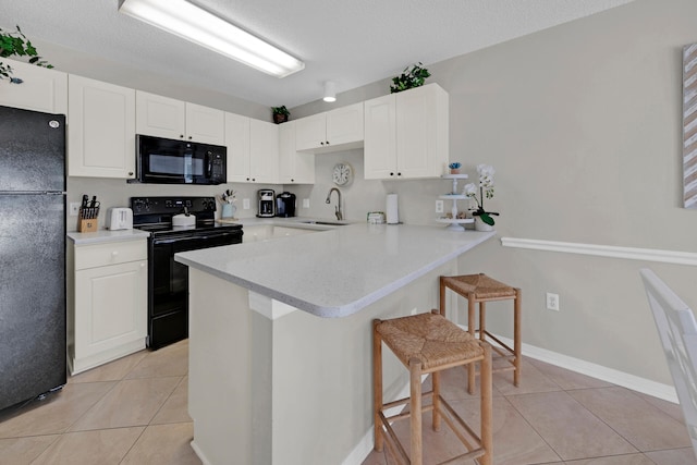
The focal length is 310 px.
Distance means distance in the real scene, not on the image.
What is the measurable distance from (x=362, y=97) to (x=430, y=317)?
8.57 feet

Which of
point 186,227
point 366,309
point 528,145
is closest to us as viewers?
point 366,309

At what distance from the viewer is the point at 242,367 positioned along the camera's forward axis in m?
1.13

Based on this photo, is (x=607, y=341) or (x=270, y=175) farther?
(x=270, y=175)

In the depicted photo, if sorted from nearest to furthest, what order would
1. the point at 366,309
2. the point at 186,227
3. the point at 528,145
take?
the point at 366,309 → the point at 528,145 → the point at 186,227

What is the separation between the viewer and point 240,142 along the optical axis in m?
3.42

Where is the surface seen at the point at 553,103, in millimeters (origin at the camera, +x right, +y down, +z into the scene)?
(1455, -911, 2197)

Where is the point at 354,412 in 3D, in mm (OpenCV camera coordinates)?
(27, 798, 1377)

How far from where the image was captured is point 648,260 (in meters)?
1.92

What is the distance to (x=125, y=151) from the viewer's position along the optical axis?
2.55m

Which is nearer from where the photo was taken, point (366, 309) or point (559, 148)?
point (366, 309)

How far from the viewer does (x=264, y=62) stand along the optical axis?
101 inches

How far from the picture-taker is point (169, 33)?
220cm

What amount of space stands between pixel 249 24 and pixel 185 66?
41.8 inches

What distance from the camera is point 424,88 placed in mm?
2533

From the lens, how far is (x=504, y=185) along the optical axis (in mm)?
2422

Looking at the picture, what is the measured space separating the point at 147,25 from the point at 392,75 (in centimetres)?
202

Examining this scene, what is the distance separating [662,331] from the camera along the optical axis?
35.5 inches

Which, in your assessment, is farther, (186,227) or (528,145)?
(186,227)

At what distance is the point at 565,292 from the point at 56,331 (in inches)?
131

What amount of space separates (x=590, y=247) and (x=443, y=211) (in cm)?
108

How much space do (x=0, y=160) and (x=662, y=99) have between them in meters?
3.66

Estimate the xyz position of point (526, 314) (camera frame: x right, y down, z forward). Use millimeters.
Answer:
(1370, 629, 2387)
